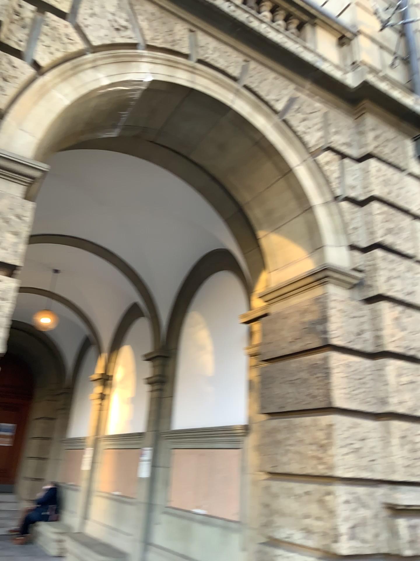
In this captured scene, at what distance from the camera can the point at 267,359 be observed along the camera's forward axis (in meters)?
4.58

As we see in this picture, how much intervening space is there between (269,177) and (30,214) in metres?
2.55

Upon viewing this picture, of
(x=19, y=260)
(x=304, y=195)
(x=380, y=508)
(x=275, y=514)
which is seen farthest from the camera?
(x=304, y=195)

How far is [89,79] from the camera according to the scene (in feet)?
11.2

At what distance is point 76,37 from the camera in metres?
3.44

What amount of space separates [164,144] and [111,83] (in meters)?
1.23

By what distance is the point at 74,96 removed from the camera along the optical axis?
3338mm

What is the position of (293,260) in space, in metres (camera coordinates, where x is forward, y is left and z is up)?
(4.64, -0.84, 0.14)

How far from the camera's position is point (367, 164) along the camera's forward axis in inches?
182

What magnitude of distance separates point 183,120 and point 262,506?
3.61 metres

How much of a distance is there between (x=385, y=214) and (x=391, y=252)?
384 mm

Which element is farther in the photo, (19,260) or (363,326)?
(363,326)

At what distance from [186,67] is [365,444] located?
11.3 feet

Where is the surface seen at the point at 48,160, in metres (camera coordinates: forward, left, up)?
(3.47, 1.21, 0.86)

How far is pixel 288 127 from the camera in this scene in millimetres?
4453

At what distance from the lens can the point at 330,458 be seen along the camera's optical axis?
3555 millimetres

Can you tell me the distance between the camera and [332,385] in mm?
3707

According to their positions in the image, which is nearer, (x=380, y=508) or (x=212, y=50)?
(x=380, y=508)

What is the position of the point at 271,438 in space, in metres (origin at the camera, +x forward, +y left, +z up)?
(4.23, -0.57, -1.49)

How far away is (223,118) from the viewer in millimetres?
4348

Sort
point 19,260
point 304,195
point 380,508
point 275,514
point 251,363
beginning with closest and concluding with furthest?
point 19,260 < point 380,508 < point 275,514 < point 304,195 < point 251,363

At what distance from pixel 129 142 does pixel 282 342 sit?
2419 millimetres

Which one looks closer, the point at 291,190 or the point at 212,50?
the point at 212,50
